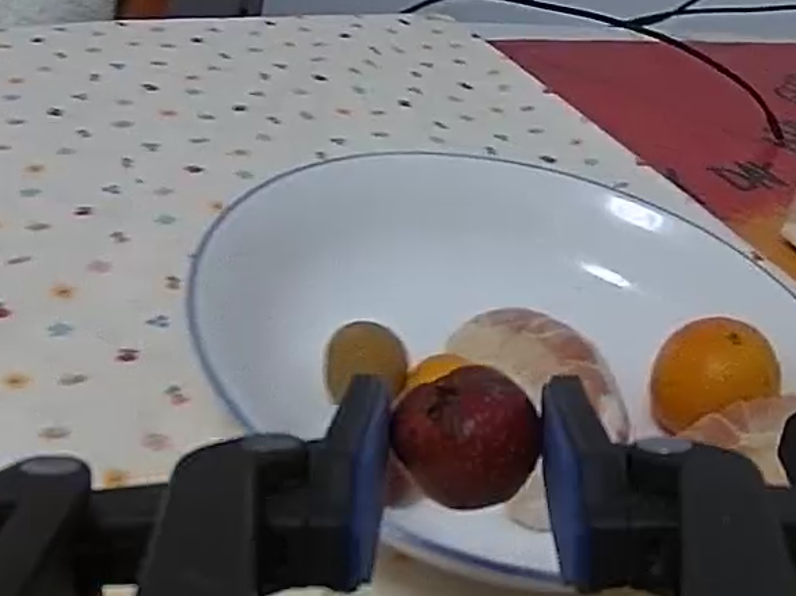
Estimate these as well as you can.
To be placed on the white shallow plate @ column 418, row 243, does the small orange citrus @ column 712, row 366 have to go down or up in the frame?
A. down B. up
Answer:
B.
In the picture, would the dark red fruit @ column 464, row 432 be moved right or left to get to the small orange citrus?
A. right B. left
Answer:
A.
If the robot picked up the white shallow plate @ column 418, row 243, which horizontal direction would it need to carry it to reach the small orange citrus?
A. right B. left
Answer:
A.
The white shallow plate @ column 418, row 243 stays put; to reach it, must the dark red fruit @ column 464, row 432 move farther from the camera or closer to it?
A. farther B. closer
Answer:
A.
Does the dark red fruit @ column 464, row 432 have to move farther from or closer to the camera to get to the small orange citrus?
A. farther B. closer
Answer:
A.
Is the dark red fruit @ column 464, row 432 too wide to be grasped by fingers that can open only to 30 millimetres?
A. No B. Yes
Answer:
A.
